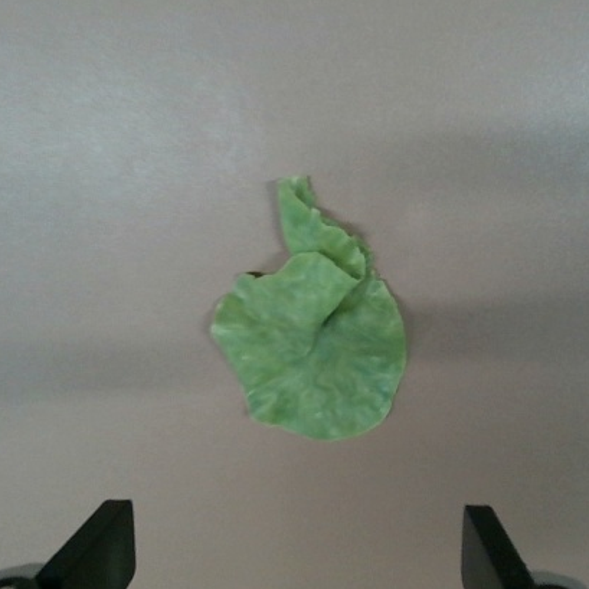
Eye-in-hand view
**Question:** Are my fingertips within 0.08 m of the leaf at (311,337)?
a) Yes b) No
**Answer:** b

